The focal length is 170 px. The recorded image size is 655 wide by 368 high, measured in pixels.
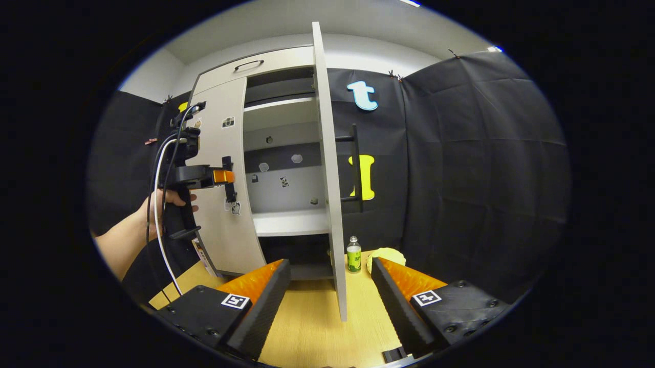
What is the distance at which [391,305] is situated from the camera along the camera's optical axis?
0.075 meters

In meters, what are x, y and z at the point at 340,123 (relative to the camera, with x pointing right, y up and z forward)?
(0.070, 0.431, 0.891)

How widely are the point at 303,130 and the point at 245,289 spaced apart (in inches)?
28.44

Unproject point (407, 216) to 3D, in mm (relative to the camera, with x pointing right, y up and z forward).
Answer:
(547, -228, 1024)

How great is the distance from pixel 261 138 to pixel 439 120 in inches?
39.47

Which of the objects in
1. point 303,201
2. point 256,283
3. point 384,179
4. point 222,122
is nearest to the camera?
point 256,283

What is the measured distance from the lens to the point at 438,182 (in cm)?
80.8

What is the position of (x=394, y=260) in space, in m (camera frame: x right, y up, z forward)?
(0.276, -0.348, 0.585)

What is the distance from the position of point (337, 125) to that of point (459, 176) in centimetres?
76.9

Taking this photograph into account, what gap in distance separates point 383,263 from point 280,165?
0.680 meters

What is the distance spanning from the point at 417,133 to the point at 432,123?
13.6cm

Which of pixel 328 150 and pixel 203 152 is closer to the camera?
pixel 328 150

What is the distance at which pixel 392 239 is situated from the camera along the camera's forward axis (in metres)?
1.059

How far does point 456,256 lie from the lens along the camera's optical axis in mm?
653

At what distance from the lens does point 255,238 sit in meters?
0.450

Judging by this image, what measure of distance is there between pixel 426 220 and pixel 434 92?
37.50 inches

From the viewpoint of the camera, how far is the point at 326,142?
198 millimetres

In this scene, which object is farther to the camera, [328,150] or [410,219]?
[410,219]

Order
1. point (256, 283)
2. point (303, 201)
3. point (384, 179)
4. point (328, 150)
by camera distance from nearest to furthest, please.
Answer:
point (256, 283) → point (328, 150) → point (303, 201) → point (384, 179)

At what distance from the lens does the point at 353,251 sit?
64.9 centimetres

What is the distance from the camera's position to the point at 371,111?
91.9 centimetres

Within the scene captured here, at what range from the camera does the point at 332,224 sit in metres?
0.214

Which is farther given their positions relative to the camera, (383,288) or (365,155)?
(365,155)
